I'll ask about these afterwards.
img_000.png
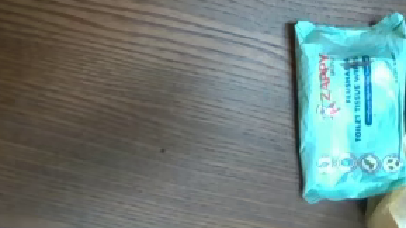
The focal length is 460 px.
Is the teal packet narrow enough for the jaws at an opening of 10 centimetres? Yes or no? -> yes
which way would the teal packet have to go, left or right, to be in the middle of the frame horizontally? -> left
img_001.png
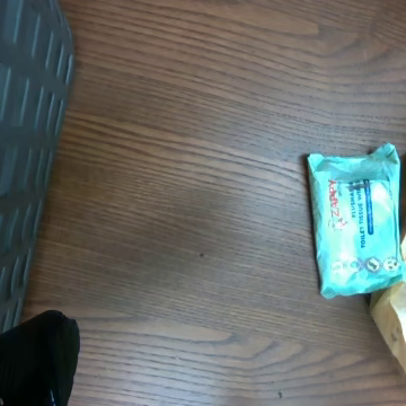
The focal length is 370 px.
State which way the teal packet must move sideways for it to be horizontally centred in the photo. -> left
